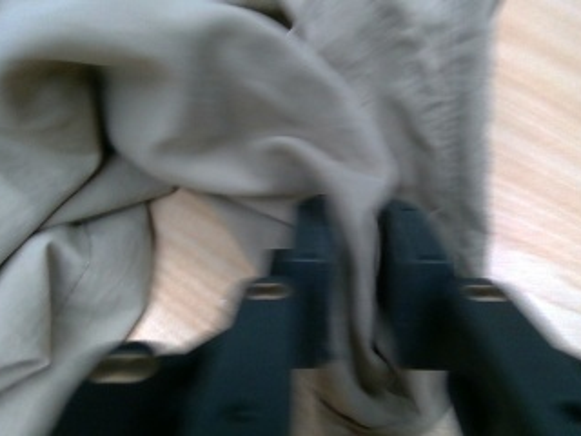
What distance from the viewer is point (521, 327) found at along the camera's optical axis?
0.060 m

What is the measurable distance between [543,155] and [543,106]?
0.085 feet

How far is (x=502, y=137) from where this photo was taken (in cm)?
15.3

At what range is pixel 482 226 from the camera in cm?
12.9

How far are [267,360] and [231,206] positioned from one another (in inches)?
3.42

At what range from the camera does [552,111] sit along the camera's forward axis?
0.160 m

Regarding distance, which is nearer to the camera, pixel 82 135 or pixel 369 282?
pixel 369 282

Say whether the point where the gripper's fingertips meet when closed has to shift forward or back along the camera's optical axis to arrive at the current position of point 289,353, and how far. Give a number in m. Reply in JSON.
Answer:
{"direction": "back", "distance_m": 0.053}

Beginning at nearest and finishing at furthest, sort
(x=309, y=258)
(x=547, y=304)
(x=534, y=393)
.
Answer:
(x=534, y=393), (x=309, y=258), (x=547, y=304)

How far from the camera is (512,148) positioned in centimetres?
15.1

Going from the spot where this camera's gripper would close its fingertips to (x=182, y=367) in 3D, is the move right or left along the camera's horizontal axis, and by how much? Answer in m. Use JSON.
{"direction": "left", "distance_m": 0.034}

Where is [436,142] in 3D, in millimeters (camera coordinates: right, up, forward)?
(49, 25, 129)

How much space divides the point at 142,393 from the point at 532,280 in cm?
12.8

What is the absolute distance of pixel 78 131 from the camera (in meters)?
0.138

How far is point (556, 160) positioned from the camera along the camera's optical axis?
0.150 metres

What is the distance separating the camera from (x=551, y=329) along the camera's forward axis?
0.405 feet

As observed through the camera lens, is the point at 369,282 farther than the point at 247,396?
Yes

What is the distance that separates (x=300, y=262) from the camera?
0.079 meters

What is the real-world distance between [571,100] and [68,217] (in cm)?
20.3

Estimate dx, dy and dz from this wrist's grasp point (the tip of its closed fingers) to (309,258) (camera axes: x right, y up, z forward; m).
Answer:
(-0.014, -0.002, -0.031)

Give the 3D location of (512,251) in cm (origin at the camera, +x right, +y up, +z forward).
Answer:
(7.9, -1.2, 13.4)

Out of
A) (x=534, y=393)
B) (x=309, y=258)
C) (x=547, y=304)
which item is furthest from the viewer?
(x=547, y=304)

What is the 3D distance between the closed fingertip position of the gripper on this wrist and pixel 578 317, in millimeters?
85

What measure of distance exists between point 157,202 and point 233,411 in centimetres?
10.5

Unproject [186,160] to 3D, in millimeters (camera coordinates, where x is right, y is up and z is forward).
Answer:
(-34, 19, 133)

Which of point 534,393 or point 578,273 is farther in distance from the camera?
point 578,273
